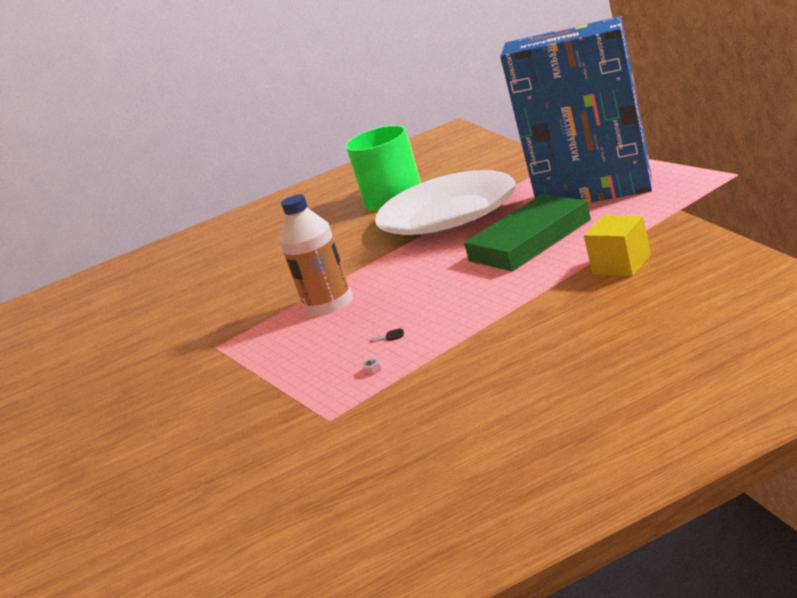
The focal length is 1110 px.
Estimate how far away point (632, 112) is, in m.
1.39
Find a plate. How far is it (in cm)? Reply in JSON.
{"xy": [445, 203], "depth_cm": 159.2}
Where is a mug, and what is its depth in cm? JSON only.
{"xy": [383, 164], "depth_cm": 161.5}
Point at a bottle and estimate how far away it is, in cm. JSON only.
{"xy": [313, 259], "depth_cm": 135.1}
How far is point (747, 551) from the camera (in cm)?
213.7
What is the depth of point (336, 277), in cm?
137.4
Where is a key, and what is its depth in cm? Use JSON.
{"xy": [390, 335], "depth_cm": 127.8}
